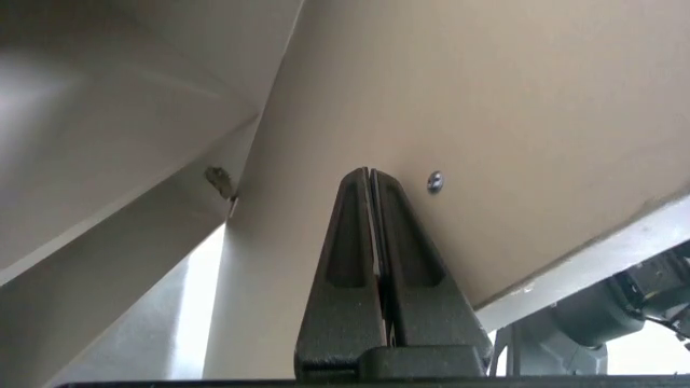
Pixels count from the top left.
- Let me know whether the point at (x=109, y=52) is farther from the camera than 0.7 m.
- No
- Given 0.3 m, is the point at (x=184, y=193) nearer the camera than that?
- No
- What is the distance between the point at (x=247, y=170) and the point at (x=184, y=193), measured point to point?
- 0.176 m
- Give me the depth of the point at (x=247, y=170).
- 0.500 m
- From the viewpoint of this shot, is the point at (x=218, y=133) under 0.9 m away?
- Yes
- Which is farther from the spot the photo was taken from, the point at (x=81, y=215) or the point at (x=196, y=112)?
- The point at (x=196, y=112)
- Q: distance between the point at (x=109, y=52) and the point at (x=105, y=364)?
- 0.459 m
